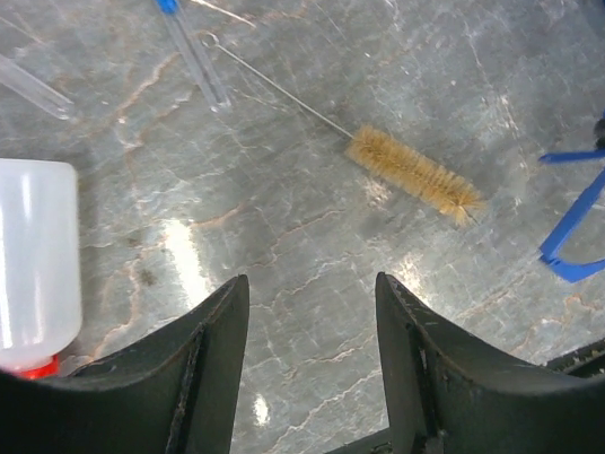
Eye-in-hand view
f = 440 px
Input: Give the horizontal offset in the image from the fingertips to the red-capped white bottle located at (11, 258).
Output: Left: 0.155 metres
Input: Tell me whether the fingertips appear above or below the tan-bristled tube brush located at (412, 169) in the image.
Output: Below
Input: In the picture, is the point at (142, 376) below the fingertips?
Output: Yes
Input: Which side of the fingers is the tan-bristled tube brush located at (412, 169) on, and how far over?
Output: Right: 0.063 metres
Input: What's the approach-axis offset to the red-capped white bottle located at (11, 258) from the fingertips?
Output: 0.053 metres
